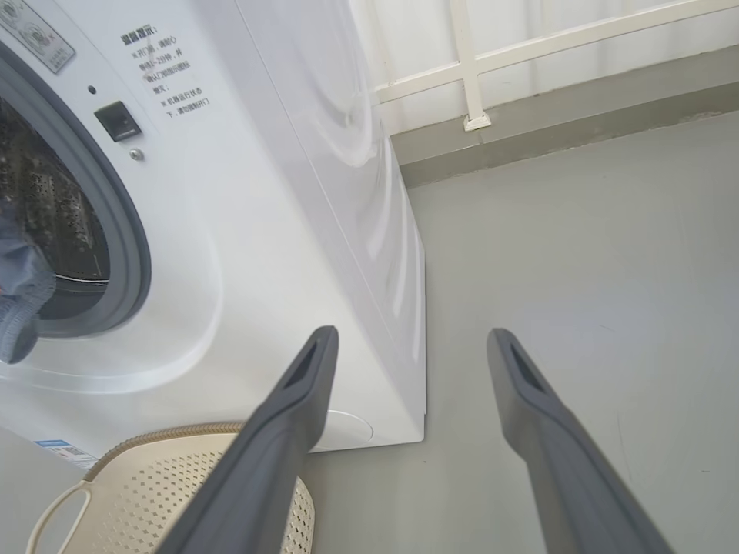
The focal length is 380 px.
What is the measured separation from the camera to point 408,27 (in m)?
0.819

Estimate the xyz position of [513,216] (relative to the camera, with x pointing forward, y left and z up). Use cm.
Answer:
(71.9, -28.4, 11.9)

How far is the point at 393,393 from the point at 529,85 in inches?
34.99

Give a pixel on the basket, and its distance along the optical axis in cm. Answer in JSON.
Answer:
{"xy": [162, 478], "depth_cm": 51.2}

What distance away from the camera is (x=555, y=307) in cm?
54.0

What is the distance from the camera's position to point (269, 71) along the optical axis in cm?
23.9

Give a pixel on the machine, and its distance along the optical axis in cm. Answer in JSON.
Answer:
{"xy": [278, 191], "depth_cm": 24.2}

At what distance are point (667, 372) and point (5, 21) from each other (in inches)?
25.27

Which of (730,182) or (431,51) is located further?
(431,51)

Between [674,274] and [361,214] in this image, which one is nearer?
[361,214]

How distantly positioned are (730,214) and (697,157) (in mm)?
180

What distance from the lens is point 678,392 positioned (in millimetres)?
390

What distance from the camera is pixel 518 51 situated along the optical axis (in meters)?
0.821

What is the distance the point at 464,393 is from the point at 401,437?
0.108 metres

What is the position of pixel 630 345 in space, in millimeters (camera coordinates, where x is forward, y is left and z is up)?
(453, -334, -87)

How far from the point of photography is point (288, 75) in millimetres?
263

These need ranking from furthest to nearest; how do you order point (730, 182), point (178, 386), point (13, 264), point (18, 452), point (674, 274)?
point (18, 452)
point (730, 182)
point (674, 274)
point (178, 386)
point (13, 264)

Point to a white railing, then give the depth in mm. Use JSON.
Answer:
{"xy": [471, 70], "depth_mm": 841}

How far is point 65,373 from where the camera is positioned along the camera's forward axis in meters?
0.451

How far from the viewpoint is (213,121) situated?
0.218 m
